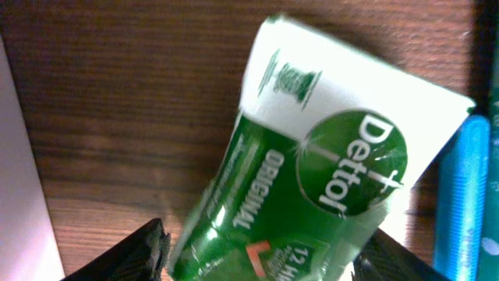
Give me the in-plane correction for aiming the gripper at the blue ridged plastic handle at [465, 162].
7.1 centimeters right; 3.0 centimeters up
